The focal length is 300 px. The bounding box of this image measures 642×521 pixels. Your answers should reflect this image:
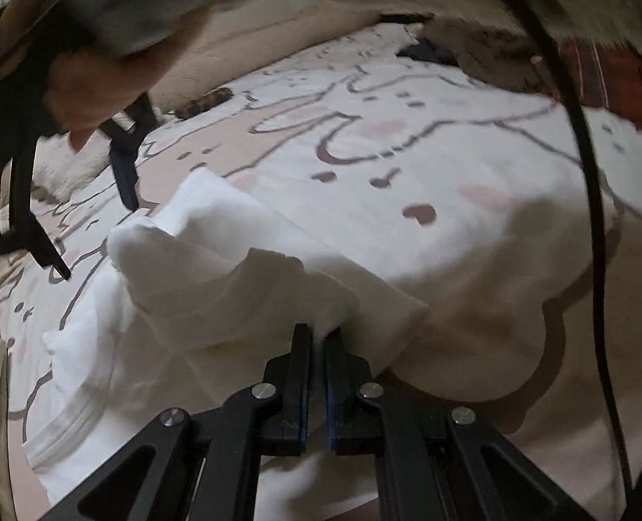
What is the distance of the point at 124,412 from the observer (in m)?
0.133

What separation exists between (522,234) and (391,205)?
93mm

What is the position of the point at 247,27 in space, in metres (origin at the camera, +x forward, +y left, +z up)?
(0.914, 0.300, 0.966)

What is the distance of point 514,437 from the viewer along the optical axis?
0.083m

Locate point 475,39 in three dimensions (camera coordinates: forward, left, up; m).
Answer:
(0.424, -0.325, 0.459)

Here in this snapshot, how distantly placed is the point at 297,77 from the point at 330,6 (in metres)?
0.867

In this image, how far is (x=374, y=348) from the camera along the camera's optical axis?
0.118m

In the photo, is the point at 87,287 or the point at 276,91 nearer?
the point at 87,287

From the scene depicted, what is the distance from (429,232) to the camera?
0.176m

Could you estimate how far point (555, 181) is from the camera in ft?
0.578

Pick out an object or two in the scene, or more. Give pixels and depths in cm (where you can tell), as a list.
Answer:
- black cable (592, 197)
- white garment (231, 293)
- bear-print bed cover (438, 159): 23.3 cm

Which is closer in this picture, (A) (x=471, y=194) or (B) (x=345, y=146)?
(A) (x=471, y=194)

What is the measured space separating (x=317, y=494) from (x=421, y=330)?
3.40 inches

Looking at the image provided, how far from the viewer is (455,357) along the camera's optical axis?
0.380 feet

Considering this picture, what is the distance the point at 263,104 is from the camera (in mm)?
513

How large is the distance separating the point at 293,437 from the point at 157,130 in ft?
2.655

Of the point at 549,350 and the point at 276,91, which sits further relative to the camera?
the point at 276,91

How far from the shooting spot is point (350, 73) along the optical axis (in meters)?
0.542
